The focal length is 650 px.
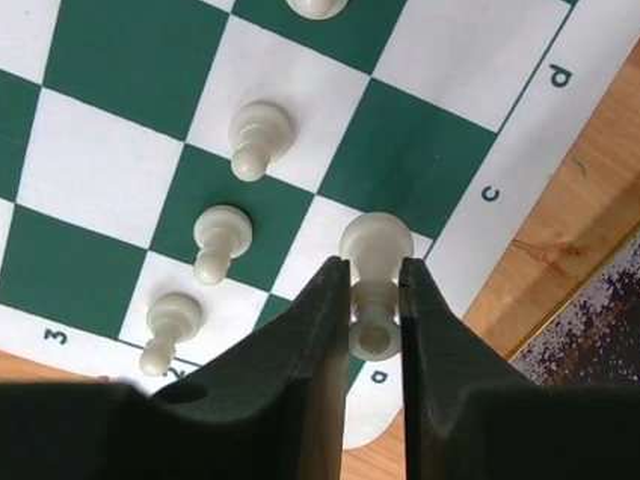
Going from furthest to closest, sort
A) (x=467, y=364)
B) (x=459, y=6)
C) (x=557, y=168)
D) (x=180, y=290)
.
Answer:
1. (x=180, y=290)
2. (x=557, y=168)
3. (x=459, y=6)
4. (x=467, y=364)

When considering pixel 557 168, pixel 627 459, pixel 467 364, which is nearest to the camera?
pixel 627 459

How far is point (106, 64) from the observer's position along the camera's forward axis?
0.164 m

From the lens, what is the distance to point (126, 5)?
15.5 centimetres

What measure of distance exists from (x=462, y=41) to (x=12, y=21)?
108 mm

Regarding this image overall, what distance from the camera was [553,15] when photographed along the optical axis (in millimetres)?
148

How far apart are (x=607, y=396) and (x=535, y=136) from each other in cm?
14.5

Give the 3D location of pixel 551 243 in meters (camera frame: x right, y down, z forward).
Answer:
(0.069, 0.001, 0.186)

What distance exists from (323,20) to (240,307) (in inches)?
3.61

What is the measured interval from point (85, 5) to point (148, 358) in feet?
0.306

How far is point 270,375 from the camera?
0.273 feet

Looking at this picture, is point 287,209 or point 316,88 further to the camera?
point 287,209

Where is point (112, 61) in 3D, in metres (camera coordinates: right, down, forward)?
(-0.050, -0.044, 0.163)

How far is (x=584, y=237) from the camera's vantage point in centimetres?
18.4

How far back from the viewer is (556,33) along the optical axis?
0.150m

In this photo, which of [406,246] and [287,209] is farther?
[287,209]

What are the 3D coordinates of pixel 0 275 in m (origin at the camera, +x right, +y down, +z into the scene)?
(-0.092, 0.010, 0.202)

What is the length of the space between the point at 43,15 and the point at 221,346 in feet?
0.354

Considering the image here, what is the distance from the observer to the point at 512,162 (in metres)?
0.171

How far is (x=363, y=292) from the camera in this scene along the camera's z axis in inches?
5.73

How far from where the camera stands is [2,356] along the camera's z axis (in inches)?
8.74

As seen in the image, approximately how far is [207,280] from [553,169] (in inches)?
3.79

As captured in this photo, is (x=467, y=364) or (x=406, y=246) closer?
(x=467, y=364)
